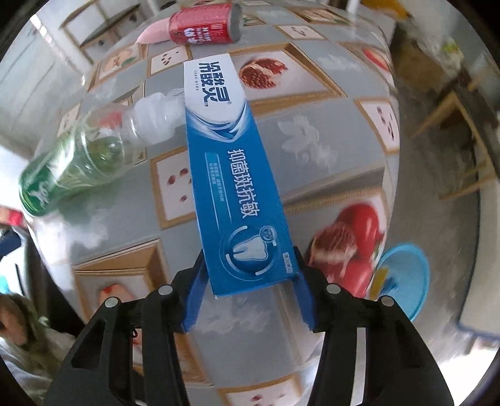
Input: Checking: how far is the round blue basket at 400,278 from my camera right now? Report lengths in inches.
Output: 16.6 in or so.
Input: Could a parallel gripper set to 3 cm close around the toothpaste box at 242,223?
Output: No
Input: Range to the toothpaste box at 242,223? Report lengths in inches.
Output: Looks like 3.8 in.
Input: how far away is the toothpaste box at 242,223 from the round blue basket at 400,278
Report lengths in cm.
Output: Straight line: 61.2 cm.
